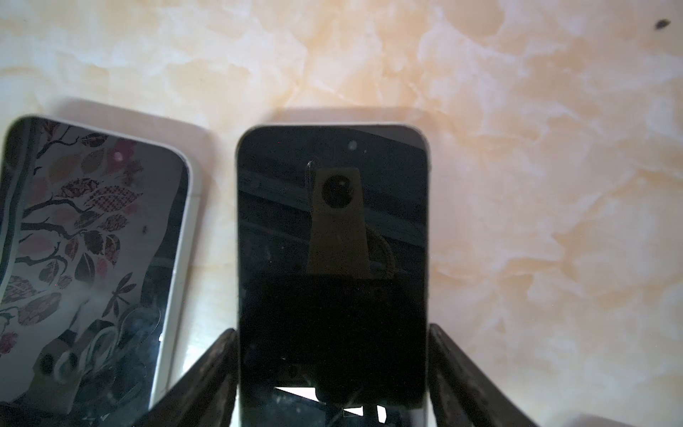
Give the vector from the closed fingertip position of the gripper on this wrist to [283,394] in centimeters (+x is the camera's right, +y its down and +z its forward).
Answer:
(-1.6, 1.5, -0.7)

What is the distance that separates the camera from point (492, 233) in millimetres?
96

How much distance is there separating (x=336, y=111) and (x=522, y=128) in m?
0.075

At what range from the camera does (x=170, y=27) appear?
0.095 m

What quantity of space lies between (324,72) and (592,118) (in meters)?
0.109

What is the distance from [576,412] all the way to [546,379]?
18mm

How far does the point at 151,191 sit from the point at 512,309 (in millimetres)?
145

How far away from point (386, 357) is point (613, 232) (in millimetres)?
103

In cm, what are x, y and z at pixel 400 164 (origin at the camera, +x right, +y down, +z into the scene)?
(2.5, -1.3, 8.5)

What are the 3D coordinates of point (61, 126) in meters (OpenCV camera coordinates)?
(-0.097, -0.026, 0.085)

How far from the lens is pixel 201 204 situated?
95 mm

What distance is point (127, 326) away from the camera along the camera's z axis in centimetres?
8.8

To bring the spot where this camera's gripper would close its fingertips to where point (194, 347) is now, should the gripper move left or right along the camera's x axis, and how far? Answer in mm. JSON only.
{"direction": "left", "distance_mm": 54}

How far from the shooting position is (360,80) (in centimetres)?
9.5

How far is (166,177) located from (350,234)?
68mm

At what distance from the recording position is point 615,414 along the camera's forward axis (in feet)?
0.319

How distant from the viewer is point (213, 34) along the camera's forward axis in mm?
95

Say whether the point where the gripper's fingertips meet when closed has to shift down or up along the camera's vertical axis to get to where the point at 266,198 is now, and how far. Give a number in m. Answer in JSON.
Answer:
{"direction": "up", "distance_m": 0.052}

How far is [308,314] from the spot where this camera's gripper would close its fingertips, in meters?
0.016

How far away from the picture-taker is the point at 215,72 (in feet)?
0.311

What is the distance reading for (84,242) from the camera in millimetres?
87

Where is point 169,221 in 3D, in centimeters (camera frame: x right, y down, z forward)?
(-5.8, 0.6, 8.6)
